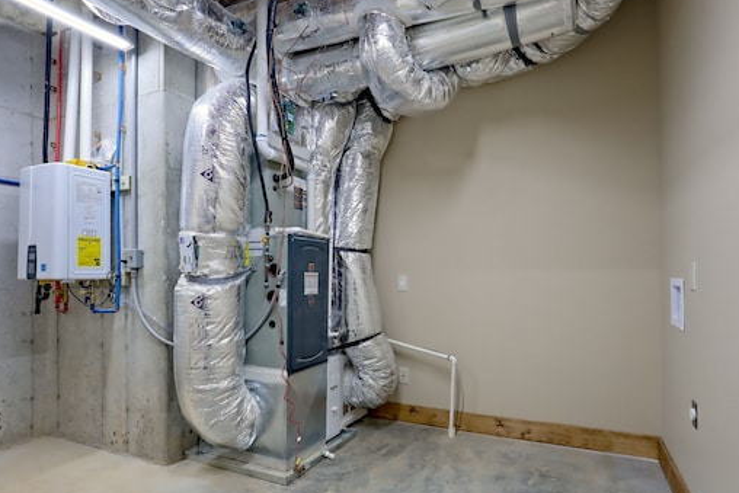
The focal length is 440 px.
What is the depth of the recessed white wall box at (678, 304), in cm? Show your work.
Opposite edges: (677, 277), (677, 328)
Actual size: about 27.1 cm
Size in pixels = 328 - 277 = 51 px
Distance = focal length * actual size / size in pixels = 440 * 27.1 / 51 = 233.8 cm
